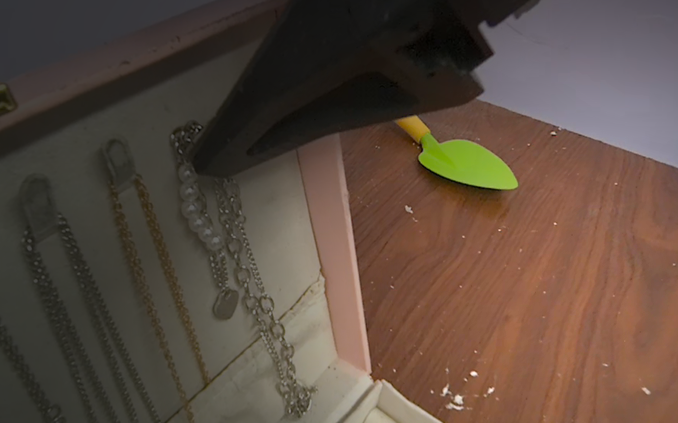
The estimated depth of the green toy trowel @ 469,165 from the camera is 20 inches.
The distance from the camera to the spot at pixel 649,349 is 15 inches.
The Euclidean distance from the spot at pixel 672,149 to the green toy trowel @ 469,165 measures 11 inches.
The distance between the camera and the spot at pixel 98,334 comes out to 7 inches.
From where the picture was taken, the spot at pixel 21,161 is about 6 inches away.
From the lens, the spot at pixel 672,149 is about 24 inches away.
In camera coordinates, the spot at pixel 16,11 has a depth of 19 inches.
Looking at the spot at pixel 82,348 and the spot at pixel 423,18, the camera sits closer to the spot at pixel 423,18.
